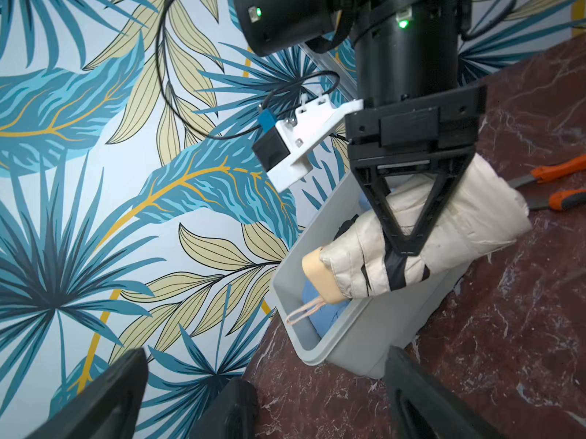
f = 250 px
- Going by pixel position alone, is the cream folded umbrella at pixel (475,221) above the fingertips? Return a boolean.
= True
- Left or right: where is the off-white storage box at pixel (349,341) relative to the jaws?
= right
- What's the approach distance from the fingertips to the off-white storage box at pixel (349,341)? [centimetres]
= 15.0
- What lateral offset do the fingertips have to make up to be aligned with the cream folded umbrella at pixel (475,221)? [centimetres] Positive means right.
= 13.9
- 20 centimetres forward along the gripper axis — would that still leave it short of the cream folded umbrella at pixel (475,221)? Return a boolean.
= False
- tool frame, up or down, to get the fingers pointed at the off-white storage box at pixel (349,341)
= down
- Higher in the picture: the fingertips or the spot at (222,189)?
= The spot at (222,189)
